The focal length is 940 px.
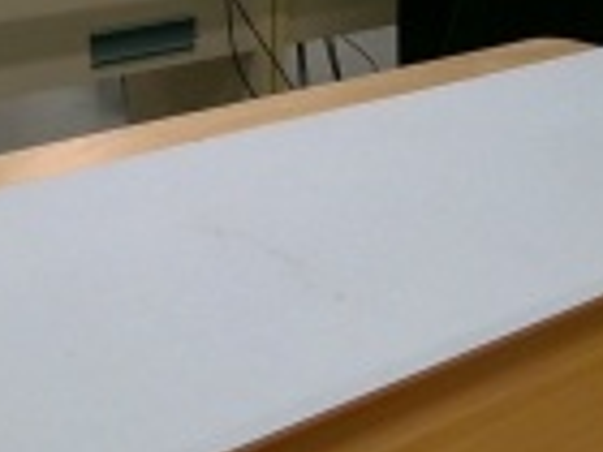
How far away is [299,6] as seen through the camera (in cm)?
172.5

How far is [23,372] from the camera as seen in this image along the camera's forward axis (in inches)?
11.55

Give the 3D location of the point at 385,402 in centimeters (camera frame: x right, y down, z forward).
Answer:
(2.2, 5.0, 27.2)

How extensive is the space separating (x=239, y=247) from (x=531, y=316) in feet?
0.370

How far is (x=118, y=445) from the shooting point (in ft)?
0.867

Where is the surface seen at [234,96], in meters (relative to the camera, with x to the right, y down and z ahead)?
(-0.132, -0.243, 1.765)

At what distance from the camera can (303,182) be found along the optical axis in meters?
0.445

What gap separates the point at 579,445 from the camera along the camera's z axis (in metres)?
0.274

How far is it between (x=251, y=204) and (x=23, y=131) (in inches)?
72.93

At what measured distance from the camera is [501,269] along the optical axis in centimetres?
37.2

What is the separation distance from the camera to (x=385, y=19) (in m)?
1.854

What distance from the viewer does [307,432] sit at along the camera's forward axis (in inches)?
10.08

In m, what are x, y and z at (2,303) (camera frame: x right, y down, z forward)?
(-0.110, 0.029, 0.332)

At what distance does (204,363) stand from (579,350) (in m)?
0.118

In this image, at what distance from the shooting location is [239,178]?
44.6cm

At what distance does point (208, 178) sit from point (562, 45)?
15.90 inches

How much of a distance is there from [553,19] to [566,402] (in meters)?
1.313
